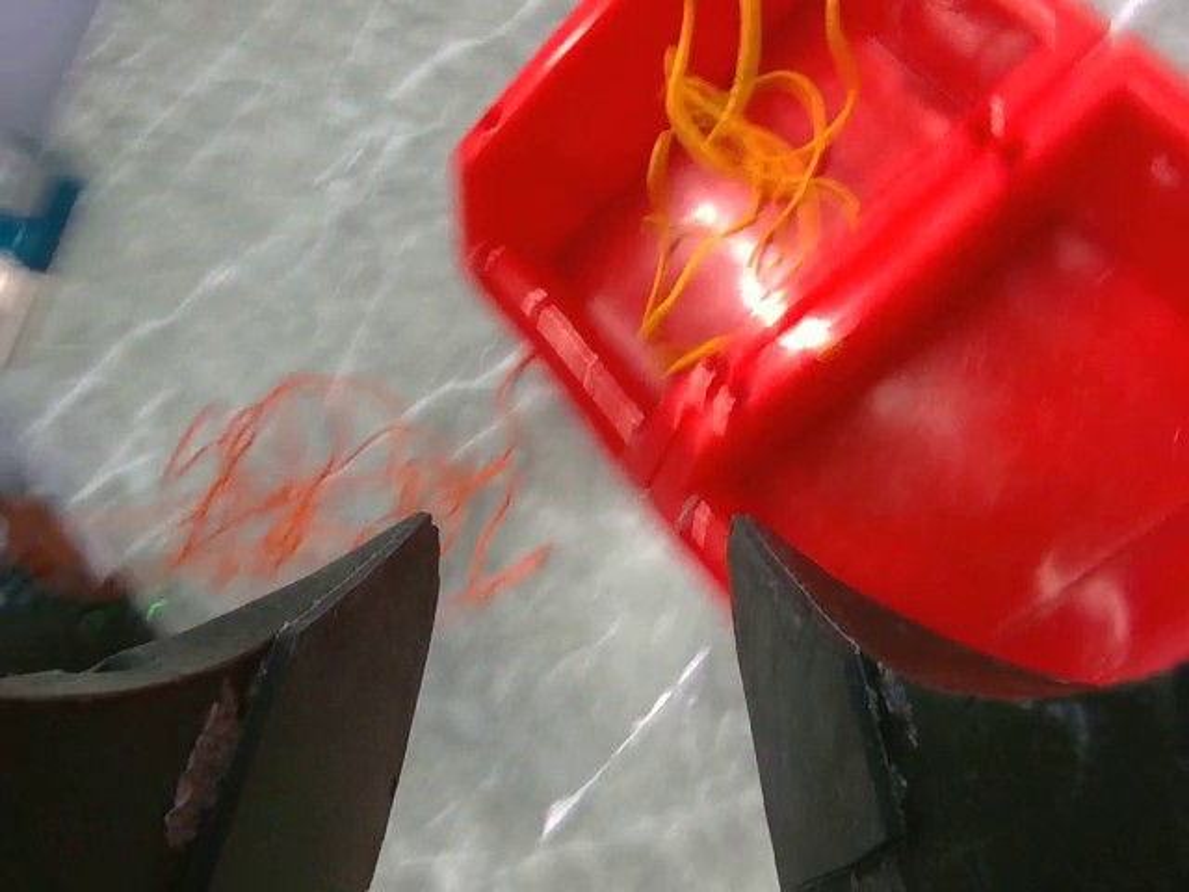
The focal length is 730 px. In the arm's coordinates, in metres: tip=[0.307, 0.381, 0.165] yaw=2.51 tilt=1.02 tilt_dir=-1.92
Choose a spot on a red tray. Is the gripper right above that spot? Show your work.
Red tray: at (955, 419)
Where the gripper would land: (717, 523)
Offset right in the picture ≈ 0.072 m
Offset up in the picture ≈ 0.035 m
Picture right, in the arm's axes = (cos(yaw), sin(yaw)) = (cos(2.51), sin(2.51)) = (-0.807, 0.590)
Picture up, in the arm's axes = (-sin(yaw), cos(yaw)) = (-0.590, -0.807)
Move = offset right · picture right + offset up · picture up = 0.072 · (-0.807, 0.590) + 0.035 · (-0.590, -0.807) = (-0.079, 0.014) m
Goal = tip + move = (0.307, 0.381) + (-0.079, 0.014) = (0.228, 0.395) m
Distance to move = √((-0.079)² + 0.014²) = 0.080 m
Lined up (within 0.02 m)? 0.080 ≥ 0.02, so no
